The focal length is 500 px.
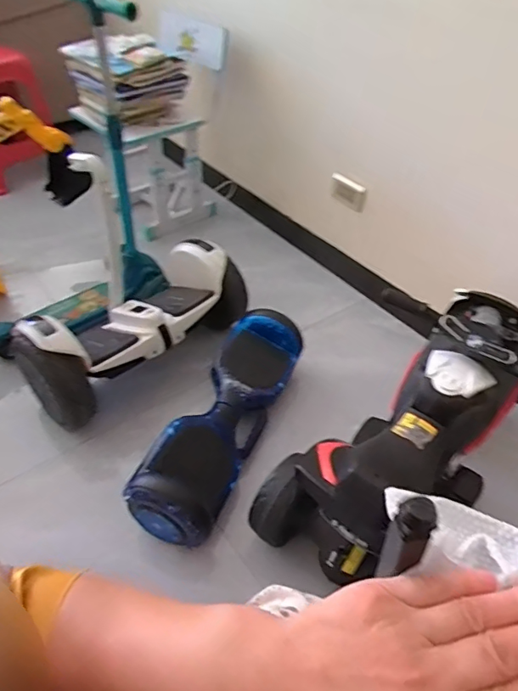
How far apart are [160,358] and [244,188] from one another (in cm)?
91.8

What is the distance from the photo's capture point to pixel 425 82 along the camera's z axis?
149.1cm

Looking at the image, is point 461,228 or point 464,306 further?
point 461,228

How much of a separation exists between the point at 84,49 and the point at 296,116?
0.721 meters

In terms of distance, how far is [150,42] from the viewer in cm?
162.3

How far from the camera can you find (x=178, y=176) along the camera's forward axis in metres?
1.722

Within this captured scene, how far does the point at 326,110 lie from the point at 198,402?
1108mm

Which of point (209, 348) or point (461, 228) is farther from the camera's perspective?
point (461, 228)

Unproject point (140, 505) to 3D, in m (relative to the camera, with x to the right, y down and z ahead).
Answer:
(-0.217, 0.293, 0.923)

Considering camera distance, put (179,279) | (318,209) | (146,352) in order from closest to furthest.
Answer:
(146,352)
(179,279)
(318,209)

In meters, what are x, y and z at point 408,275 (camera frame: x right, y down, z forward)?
(0.525, -0.247, 1.778)

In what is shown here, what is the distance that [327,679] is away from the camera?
0.715 ft

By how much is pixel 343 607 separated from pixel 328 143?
1754 mm

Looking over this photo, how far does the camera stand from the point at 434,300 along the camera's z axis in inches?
67.32

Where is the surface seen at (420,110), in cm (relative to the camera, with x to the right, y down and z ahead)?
(49.6, -72.0, 154.7)

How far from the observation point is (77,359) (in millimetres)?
1118

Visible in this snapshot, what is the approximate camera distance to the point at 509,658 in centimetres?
22.7

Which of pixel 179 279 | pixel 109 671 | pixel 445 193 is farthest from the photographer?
pixel 445 193

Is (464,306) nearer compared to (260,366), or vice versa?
(464,306)

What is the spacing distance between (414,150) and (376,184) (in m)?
0.171

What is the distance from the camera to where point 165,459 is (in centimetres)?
100.1

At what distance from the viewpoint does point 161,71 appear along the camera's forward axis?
1.411 meters

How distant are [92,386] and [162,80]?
2.904ft
